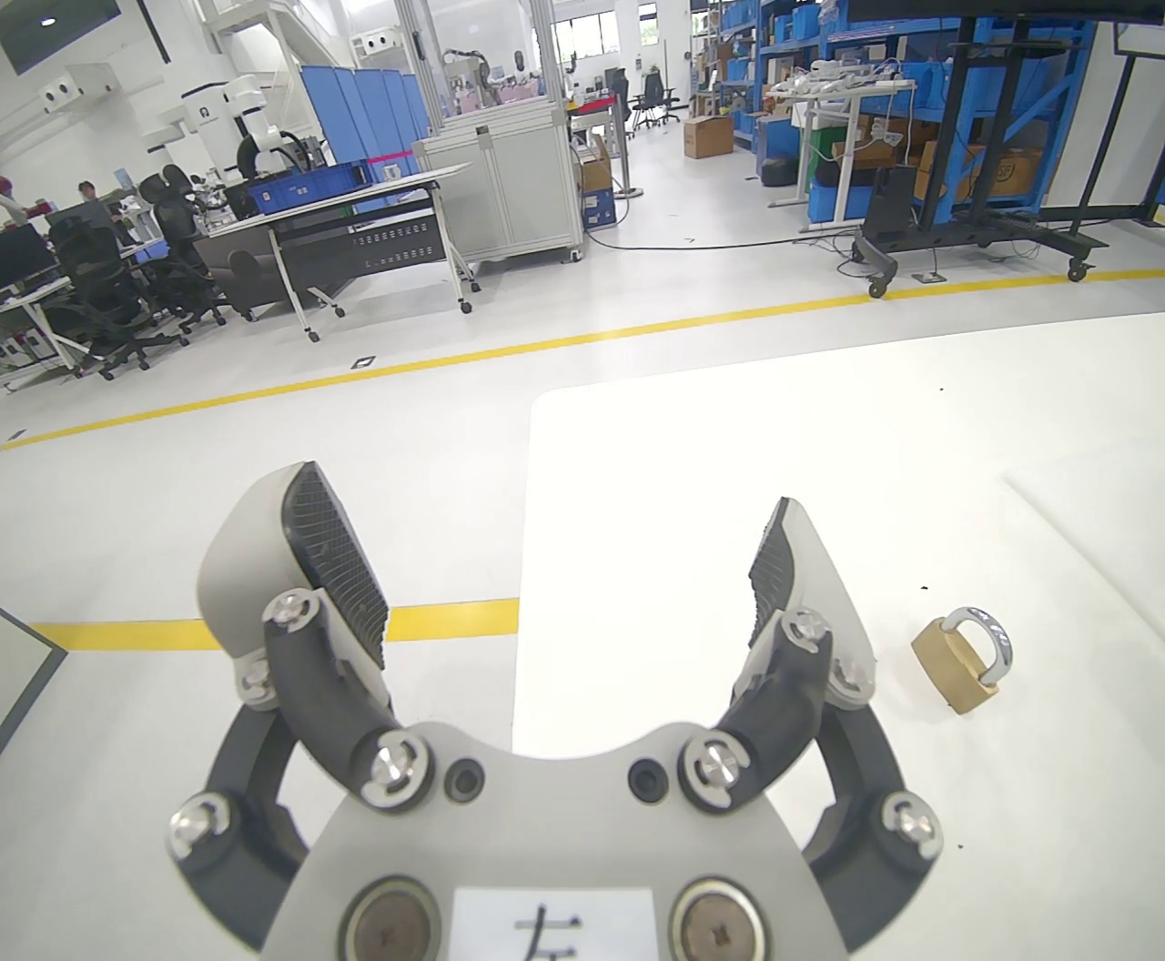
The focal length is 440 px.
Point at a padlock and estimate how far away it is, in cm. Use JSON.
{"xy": [960, 665], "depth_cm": 22.3}
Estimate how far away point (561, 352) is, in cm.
210.6
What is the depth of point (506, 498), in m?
1.462
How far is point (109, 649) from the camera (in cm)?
129.2
